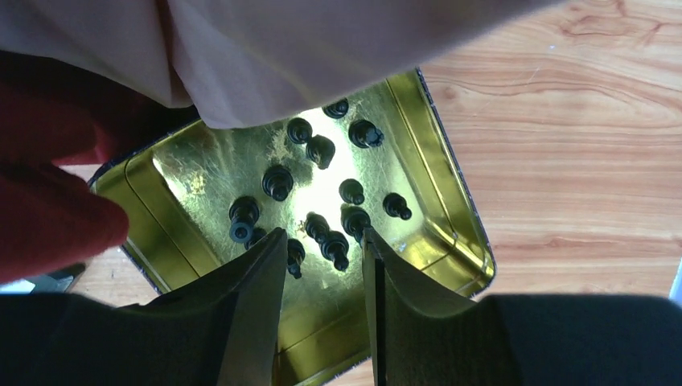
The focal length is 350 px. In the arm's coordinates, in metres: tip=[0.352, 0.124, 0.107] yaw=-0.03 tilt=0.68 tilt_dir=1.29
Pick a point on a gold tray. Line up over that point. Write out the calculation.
Gold tray: pixel (176, 184)
Where the gripper would land: (304, 194)
Offset right in the image: about -0.079 m
Offset up in the image: about 0.010 m
Image right, in the arm's axes = (cos(yaw), sin(yaw)) = (cos(-0.03), sin(-0.03)) = (1.000, -0.030)
Image up, in the arm's axes = (-sin(yaw), cos(yaw)) = (0.030, 1.000)
Move = offset right * image right + offset up * image up = -0.079 * (1.000, -0.030) + 0.010 * (0.030, 1.000) = (-0.079, 0.012) m
Goal = tip + move = (0.352, 0.124) + (-0.079, 0.012) = (0.273, 0.136) m
Length of the move = sqrt((-0.079)^2 + 0.012^2) = 0.080 m
Already lined up (within 0.02 m)? 0.080 >= 0.02, so no
